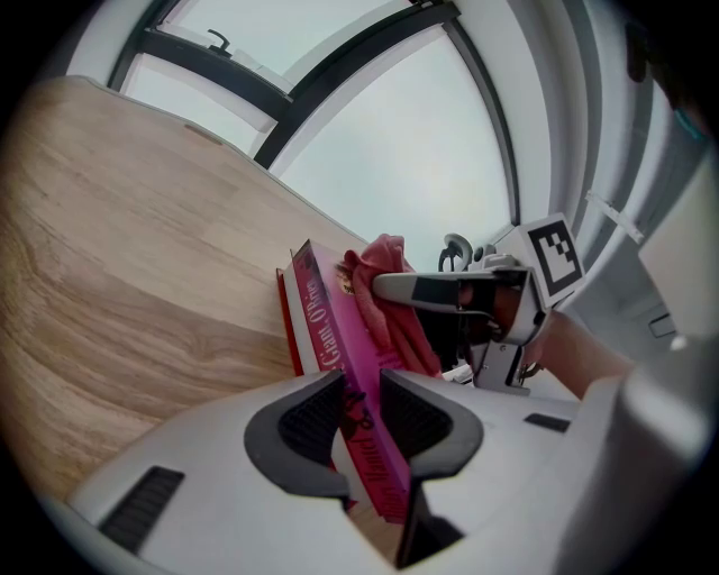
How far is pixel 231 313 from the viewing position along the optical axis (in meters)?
0.122

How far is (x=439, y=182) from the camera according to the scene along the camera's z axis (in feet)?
2.825

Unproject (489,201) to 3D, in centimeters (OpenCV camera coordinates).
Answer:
(97.6, -63.6, 100.7)

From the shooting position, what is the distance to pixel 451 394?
0.070 m

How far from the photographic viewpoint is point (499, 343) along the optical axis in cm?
11.7

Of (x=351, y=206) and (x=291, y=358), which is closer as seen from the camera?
(x=291, y=358)

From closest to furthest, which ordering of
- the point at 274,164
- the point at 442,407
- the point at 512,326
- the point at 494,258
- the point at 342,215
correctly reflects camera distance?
the point at 442,407, the point at 512,326, the point at 494,258, the point at 274,164, the point at 342,215

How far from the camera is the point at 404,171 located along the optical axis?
789 millimetres

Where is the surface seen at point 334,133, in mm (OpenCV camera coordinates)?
(-108, -684, 600)

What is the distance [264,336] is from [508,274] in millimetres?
209

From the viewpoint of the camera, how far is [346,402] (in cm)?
9.5

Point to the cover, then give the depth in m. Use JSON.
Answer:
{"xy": [357, 341], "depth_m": 0.118}

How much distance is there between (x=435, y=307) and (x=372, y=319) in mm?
52

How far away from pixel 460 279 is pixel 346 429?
0.133 metres

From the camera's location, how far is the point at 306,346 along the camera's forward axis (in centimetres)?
13.5

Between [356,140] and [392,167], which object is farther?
[392,167]

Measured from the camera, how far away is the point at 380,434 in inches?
3.10

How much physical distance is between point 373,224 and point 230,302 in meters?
0.975
